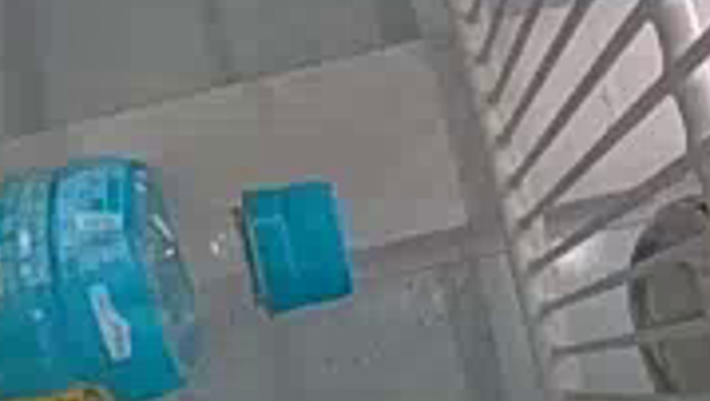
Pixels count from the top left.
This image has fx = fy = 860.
### Has the spot at (x=85, y=260) got more than 7.6 cm of space between it and the camera?
(1) No (2) Yes
2

### Tell me: the spot at (x=390, y=299) or the spot at (x=33, y=256), which is nearer the camera?
(1) the spot at (x=33, y=256) (2) the spot at (x=390, y=299)
1

### Compute the depth of the spot at (x=105, y=33) in camera coordinates.
(1) 57.7 cm (2) 83.1 cm (3) 40.1 cm
3

